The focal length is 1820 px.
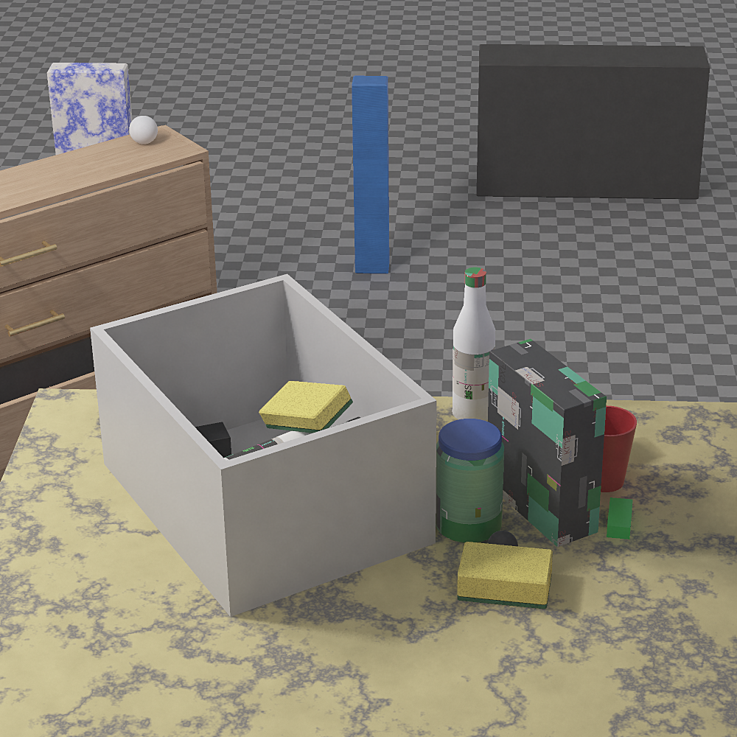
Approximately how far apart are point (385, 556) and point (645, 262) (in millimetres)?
2639

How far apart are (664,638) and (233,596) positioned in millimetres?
530

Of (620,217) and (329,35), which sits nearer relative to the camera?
(620,217)

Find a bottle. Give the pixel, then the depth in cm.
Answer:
(472, 350), 257.6 cm

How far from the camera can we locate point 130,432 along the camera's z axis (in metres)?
2.413

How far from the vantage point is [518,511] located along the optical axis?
244.0 centimetres

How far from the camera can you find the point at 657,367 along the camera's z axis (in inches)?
171.61

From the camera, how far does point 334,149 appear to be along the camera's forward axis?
18.016 feet

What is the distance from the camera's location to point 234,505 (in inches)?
85.82

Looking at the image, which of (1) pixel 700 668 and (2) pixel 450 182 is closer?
(1) pixel 700 668

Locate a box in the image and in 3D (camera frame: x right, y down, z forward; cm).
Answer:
[548, 440], at (23.0, 9.2, 231.9)

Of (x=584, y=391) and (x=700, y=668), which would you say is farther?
(x=584, y=391)

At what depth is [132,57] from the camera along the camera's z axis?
243.23 inches

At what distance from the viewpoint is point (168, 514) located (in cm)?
236.3

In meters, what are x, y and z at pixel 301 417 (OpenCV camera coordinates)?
(-0.085, 0.063, 2.320)

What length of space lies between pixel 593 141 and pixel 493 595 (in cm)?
300.5

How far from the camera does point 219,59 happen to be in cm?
615.6

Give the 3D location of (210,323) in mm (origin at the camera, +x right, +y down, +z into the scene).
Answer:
(-220, -63, 2525)

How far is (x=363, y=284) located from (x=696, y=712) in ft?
9.017
